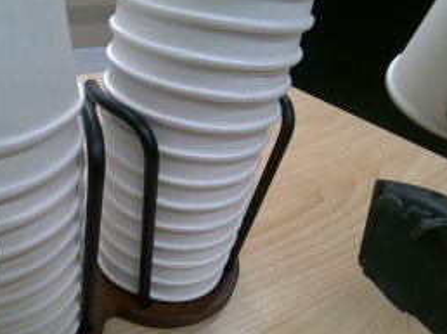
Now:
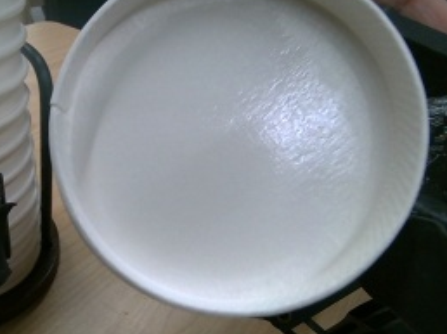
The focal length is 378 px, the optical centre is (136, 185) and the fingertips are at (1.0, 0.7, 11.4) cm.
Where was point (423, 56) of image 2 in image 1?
out of view
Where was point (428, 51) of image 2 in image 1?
out of view
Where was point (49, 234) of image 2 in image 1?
[233, 258]
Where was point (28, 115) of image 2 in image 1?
[261, 156]
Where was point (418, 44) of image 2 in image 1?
out of view
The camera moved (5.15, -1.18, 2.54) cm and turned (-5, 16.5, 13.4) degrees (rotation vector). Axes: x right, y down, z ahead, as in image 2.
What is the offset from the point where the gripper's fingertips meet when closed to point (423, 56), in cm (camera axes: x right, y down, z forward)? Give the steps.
In image 1: out of view, so can't triangulate
Estimated depth: about 12.2 cm
Right of the camera = (x - centre x) * depth / focal length = (423 - 136) * 12.2 / 378 = 9.3 cm
Down from the camera = (y - centre y) * depth / focal length = (56 - 185) * 12.2 / 378 = -4.2 cm
From the fingertips = (right, down, depth) - fingertips = (9.3, -4.2, 12.2) - (1.0, 0.7, 11.4) = (8.3, -4.9, 0.8) cm
Between the fingers? no
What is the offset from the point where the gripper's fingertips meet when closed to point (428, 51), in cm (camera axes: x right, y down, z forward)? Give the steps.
In image 1: out of view, so can't triangulate
Estimated depth: about 12.0 cm
Right of the camera = (x - centre x) * depth / focal length = (428 - 136) * 12.0 / 378 = 9.3 cm
Down from the camera = (y - centre y) * depth / focal length = (51 - 185) * 12.0 / 378 = -4.3 cm
From the fingertips = (right, down, depth) - fingertips = (9.3, -4.3, 12.0) - (1.0, 0.7, 11.4) = (8.3, -5.0, 0.6) cm
Between the fingers? no
